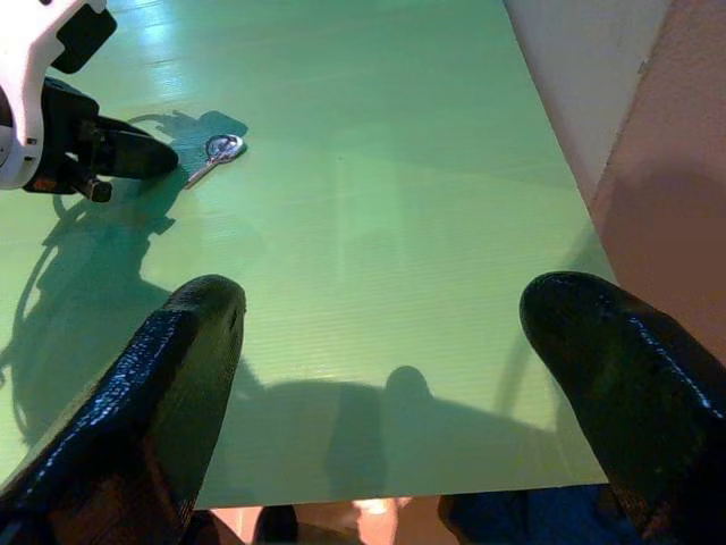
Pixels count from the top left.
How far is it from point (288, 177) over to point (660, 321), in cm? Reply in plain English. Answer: Going straight from point (288, 177) to point (660, 321) covers 24.3 cm.
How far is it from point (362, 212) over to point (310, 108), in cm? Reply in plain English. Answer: Going straight from point (362, 212) to point (310, 108) covers 10.5 cm.
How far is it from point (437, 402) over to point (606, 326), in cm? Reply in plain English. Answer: Going straight from point (437, 402) to point (606, 326) covers 13.1 cm.
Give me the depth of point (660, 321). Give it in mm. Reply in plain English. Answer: In this image, the depth of point (660, 321) is roughly 71 mm.
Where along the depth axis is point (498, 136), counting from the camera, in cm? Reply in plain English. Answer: The distance from the camera to point (498, 136) is 27.2 cm.
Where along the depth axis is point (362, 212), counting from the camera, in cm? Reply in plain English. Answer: The range from the camera to point (362, 212) is 26.1 cm.
